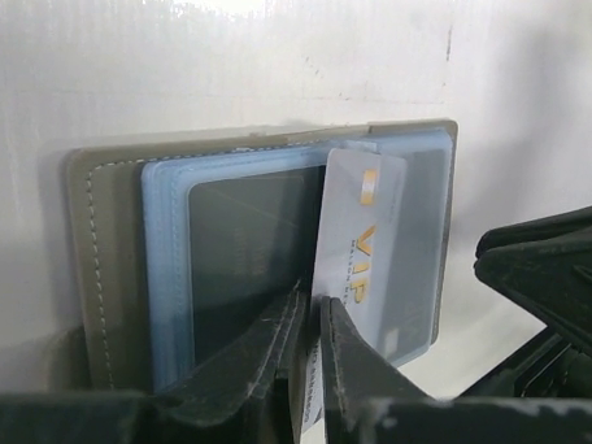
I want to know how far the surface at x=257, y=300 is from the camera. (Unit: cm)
About 14.5 cm.
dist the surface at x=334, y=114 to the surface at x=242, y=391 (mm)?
It's about 106 mm.
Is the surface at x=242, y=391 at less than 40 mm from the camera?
No.
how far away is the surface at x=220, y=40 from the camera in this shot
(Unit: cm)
Roughly 12.9 cm.
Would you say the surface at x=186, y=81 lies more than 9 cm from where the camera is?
Yes.
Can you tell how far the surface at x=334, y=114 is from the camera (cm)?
I'd estimate 16.3 cm.
